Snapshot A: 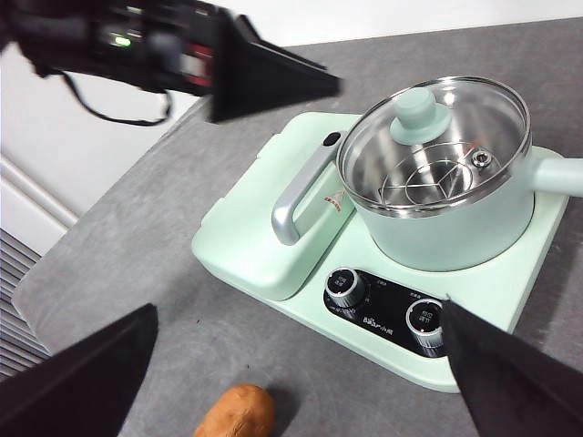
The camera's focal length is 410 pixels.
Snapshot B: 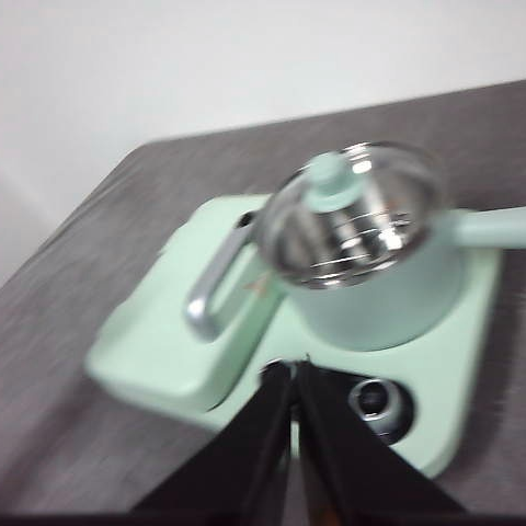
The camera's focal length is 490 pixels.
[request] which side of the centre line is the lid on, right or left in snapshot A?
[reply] Right.
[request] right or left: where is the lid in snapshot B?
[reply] Right.
